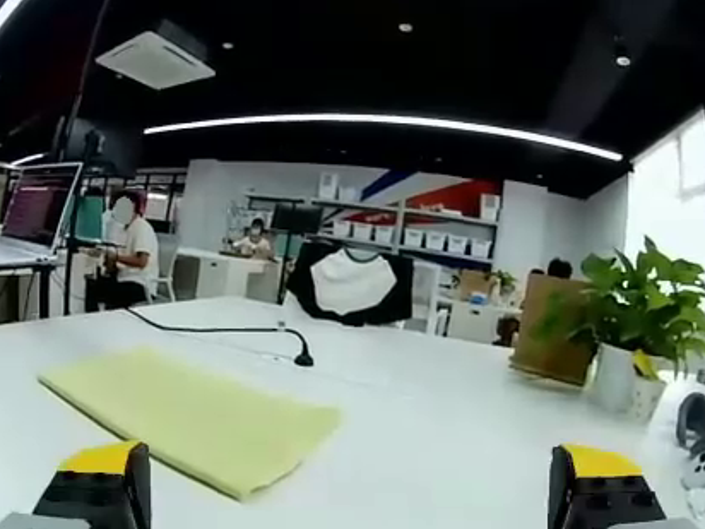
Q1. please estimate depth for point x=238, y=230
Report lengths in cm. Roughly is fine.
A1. 577 cm.

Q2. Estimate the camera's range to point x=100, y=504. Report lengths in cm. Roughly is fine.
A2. 6 cm.

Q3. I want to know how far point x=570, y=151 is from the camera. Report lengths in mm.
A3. 3959 mm.

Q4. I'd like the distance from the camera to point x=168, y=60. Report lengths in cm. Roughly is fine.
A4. 260 cm.

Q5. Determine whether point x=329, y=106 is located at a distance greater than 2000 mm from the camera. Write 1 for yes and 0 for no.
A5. 1

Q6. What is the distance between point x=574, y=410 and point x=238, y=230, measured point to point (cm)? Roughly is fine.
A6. 576 cm.

